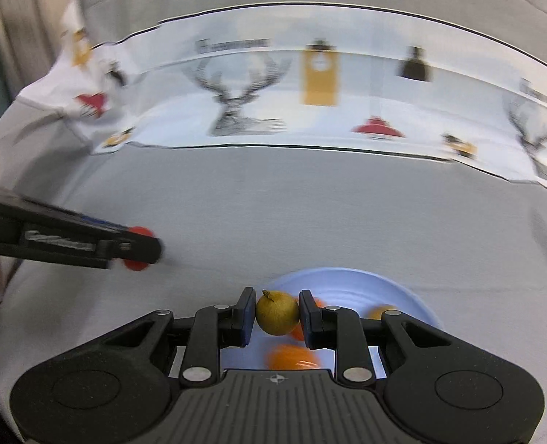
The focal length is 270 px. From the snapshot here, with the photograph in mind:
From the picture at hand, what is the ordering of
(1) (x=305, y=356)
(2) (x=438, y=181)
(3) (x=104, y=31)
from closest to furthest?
(1) (x=305, y=356) → (2) (x=438, y=181) → (3) (x=104, y=31)

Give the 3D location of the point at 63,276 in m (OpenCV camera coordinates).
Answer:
(-0.272, 0.068, 0.273)

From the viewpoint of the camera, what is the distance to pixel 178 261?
0.282m

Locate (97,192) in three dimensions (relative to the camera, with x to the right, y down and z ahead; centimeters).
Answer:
(-27.2, -4.7, 35.8)

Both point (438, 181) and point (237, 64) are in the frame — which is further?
point (237, 64)

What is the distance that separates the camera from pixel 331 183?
1.098 feet

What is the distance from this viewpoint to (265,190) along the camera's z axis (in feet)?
1.104

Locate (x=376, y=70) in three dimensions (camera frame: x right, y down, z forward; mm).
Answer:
(176, -264, 397)

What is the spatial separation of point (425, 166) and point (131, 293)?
407mm

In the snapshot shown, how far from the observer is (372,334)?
3.36 inches

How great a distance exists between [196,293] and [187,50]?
1.414 ft

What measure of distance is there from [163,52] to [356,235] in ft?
1.564

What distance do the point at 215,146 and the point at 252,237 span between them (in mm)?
182

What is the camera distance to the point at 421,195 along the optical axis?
0.309m

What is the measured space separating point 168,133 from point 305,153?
24.3 centimetres

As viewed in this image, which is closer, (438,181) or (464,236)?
(464,236)

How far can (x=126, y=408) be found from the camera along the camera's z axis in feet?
0.132

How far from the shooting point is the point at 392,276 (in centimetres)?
25.0

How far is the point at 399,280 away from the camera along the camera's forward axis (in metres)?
0.247

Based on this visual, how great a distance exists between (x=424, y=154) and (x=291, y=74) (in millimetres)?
265

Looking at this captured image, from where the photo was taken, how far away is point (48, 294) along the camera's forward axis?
0.256m

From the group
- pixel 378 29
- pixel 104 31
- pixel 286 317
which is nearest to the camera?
pixel 286 317
